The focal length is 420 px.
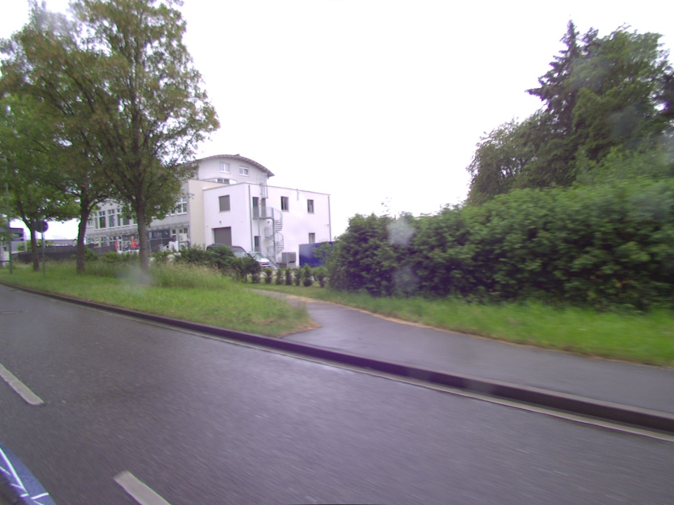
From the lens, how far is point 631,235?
26.6 feet

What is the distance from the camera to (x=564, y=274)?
934 centimetres

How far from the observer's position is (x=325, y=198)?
58205mm

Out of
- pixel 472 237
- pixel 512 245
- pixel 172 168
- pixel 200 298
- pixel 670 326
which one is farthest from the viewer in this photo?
pixel 172 168

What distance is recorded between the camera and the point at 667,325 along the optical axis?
621 centimetres

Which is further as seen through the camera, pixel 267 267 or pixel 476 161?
pixel 476 161

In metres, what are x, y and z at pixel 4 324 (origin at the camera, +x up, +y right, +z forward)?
(-1.56, -7.37, 9.37)

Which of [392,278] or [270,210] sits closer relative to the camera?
[392,278]

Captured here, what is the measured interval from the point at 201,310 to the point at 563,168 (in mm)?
34673

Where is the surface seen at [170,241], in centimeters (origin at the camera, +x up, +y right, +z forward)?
(123, -1951, 4950)

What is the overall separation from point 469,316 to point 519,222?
344cm

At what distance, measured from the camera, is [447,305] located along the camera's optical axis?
9034 mm

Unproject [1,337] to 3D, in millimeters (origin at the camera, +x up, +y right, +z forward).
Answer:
(-1536, -6256, 7863)

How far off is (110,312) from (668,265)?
12820 millimetres

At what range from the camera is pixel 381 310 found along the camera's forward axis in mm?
9163

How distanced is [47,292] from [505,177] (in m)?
53.5

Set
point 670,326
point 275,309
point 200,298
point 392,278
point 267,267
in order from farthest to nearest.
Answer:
point 267,267 → point 392,278 → point 200,298 → point 275,309 → point 670,326

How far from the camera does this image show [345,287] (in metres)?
13.6

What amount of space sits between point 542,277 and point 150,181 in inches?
617

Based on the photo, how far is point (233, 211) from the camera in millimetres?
47137

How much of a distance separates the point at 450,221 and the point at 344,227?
168 inches

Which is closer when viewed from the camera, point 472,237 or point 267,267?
point 472,237

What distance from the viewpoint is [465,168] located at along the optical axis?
196ft
